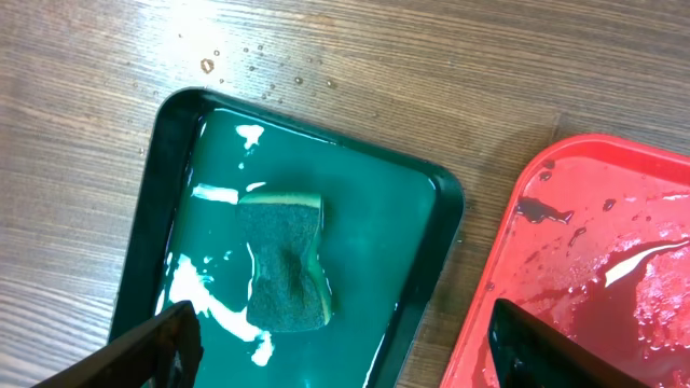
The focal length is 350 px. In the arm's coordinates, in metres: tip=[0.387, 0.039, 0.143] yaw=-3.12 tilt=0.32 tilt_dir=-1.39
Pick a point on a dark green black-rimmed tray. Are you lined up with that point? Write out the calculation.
Dark green black-rimmed tray: at (190, 106)
Going straight down, the gripper lands at: (356, 214)
Offset right in the picture ≈ -0.104 m
Offset up in the picture ≈ 0.071 m
Picture right, in the arm's axes = (cos(yaw), sin(yaw)) = (cos(-3.12), sin(-3.12)) = (-1.000, -0.022)
Picture up, in the arm's axes = (-sin(yaw), cos(yaw)) = (0.022, -1.000)
Move = offset right × picture right + offset up × picture up = -0.104 × (-1.000, -0.022) + 0.071 × (0.022, -1.000) = (0.106, -0.069) m
New position = tip + move = (0.387, 0.039) + (0.106, -0.069) = (0.493, -0.030) m
Distance to move = √(0.106² + (-0.069)²) = 0.126 m
Lined up (within 0.02 m)? 0.126 ≥ 0.02, so no
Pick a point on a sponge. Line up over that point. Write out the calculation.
Sponge: at (281, 216)
Going straight down, the gripper lands at: (356, 214)
Offset right in the picture ≈ -0.046 m
Offset up in the picture ≈ 0.004 m
Picture right, in the arm's axes = (cos(yaw), sin(yaw)) = (cos(-3.12), sin(-3.12)) = (-1.000, -0.022)
Picture up, in the arm's axes = (-sin(yaw), cos(yaw)) = (0.022, -1.000)
Move = offset right × picture right + offset up × picture up = -0.046 × (-1.000, -0.022) + 0.004 × (0.022, -1.000) = (0.046, -0.003) m
New position = tip + move = (0.387, 0.039) + (0.046, -0.003) = (0.433, 0.036) m
Distance to move = √(0.046² + (-0.003)²) = 0.046 m
Lined up before moving (within 0.02 m)? 0.046 ≥ 0.02, so no
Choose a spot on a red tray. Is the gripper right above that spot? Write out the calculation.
Red tray: at (588, 263)
Going straight down, the gripper lands at: (356, 214)
Offset right in the picture ≈ 0.162 m
Offset up in the picture ≈ -0.034 m
Picture right, in the arm's axes = (cos(yaw), sin(yaw)) = (cos(-3.12), sin(-3.12)) = (-1.000, -0.022)
Picture up, in the arm's axes = (-sin(yaw), cos(yaw)) = (0.022, -1.000)
Move = offset right × picture right + offset up × picture up = 0.162 × (-1.000, -0.022) + (-0.034) × (0.022, -1.000) = (-0.163, 0.030) m
New position = tip + move = (0.387, 0.039) + (-0.163, 0.030) = (0.224, 0.069) m
Distance to move = √((-0.163)² + 0.030²) = 0.166 m
Lined up (within 0.02 m)? 0.166 ≥ 0.02, so no
